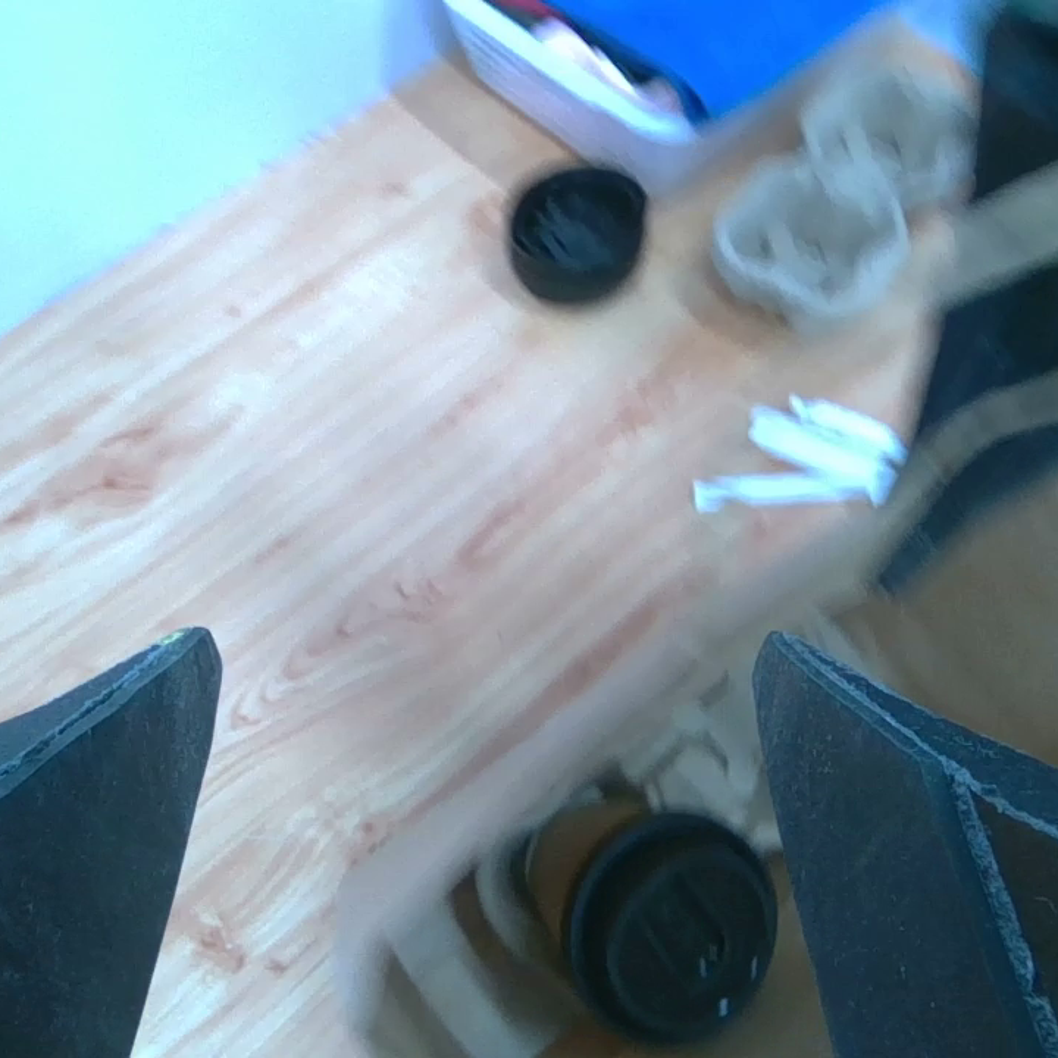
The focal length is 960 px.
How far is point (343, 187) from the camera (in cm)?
69.1
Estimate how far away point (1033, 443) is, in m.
0.199
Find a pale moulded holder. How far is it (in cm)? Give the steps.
Position in the image: (813, 225)
Edges: (738, 194), (892, 279)
Apparent size = √((892 - 738)² + (279 - 194)²) = 176 px
True size ≈ 10.8 cm
Distance = focal length × true size / apparent size = 960 × 10.8 / 176 = 58.9 cm
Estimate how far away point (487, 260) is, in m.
0.655
